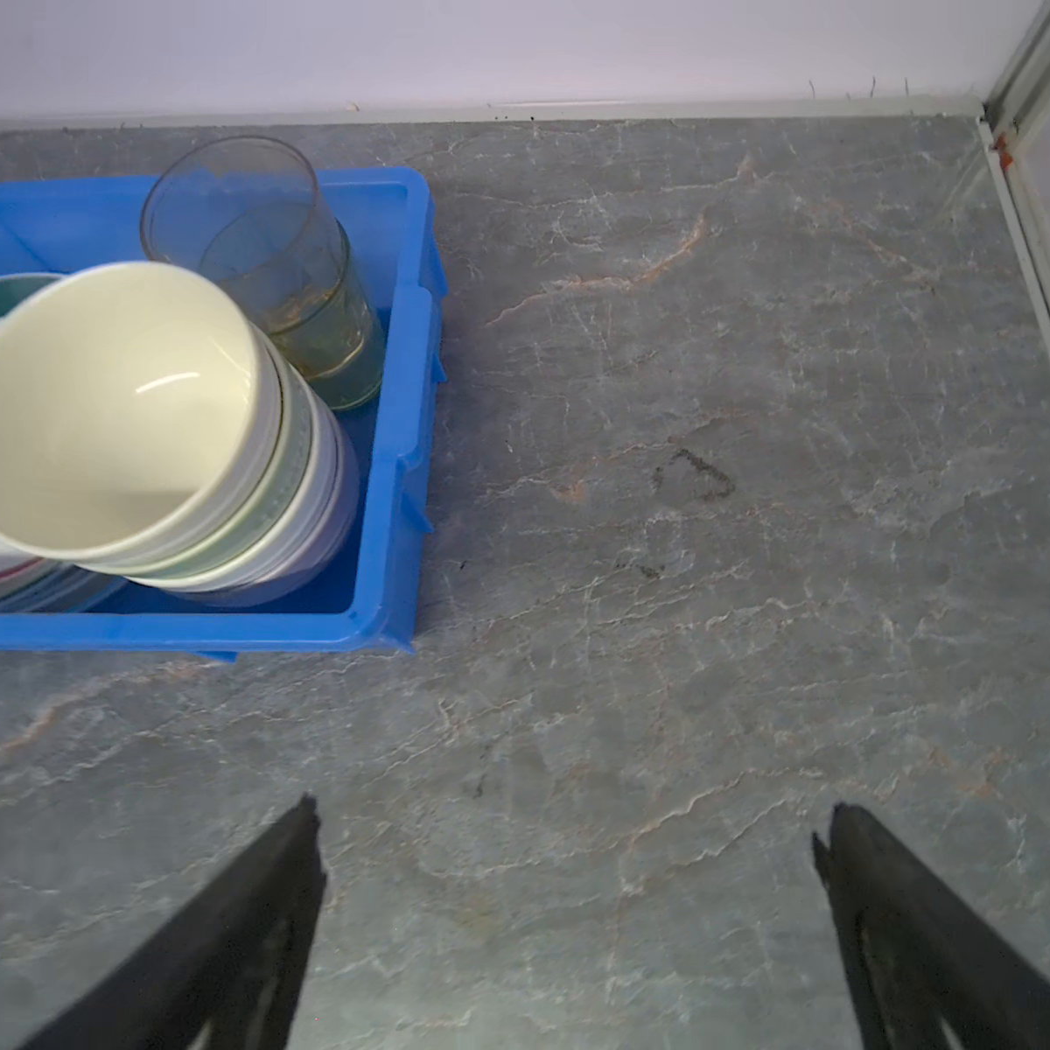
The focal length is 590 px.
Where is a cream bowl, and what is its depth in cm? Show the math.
Pixel: (118, 409)
Edges: (9, 314), (220, 525)
Span in the image = sqrt((220 - 9)^2 + (525 - 314)^2) = 298 px
Physical span ≈ 11.8 cm
Distance from the camera = focal length * physical span / span in the image = 590 * 11.8 / 298 = 23.4 cm
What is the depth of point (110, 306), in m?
0.24
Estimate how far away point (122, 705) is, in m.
0.33
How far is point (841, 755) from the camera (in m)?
0.30
